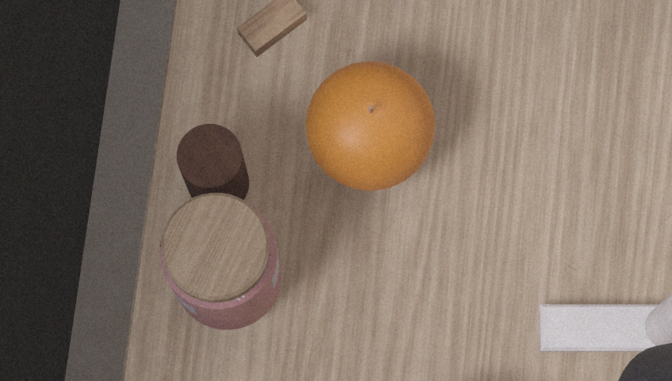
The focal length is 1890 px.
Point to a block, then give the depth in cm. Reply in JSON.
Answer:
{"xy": [271, 25], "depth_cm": 124.3}

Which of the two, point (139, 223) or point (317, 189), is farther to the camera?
point (139, 223)

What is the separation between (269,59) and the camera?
1.254 metres

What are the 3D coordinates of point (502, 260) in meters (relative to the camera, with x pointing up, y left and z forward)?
(-0.046, -0.108, 1.225)

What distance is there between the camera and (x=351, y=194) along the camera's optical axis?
48.63 inches

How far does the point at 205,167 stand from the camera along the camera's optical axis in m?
1.156

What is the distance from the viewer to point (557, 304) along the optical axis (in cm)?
120.9

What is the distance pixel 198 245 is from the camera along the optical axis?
43.58 inches

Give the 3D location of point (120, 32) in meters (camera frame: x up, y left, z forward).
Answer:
(0.178, 0.243, 2.119)

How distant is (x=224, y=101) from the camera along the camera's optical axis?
4.097ft

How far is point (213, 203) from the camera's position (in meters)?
1.112

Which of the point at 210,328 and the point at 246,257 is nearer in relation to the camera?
the point at 246,257

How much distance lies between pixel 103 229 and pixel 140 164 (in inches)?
3.27

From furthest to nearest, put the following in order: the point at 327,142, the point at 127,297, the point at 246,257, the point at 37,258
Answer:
1. the point at 127,297
2. the point at 37,258
3. the point at 327,142
4. the point at 246,257

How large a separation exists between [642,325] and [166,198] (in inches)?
12.57

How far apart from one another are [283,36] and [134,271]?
0.850 metres

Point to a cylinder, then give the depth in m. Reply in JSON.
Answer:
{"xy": [212, 162], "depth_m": 1.156}

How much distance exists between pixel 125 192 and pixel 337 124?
94.0cm

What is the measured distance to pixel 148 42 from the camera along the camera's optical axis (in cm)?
211.6
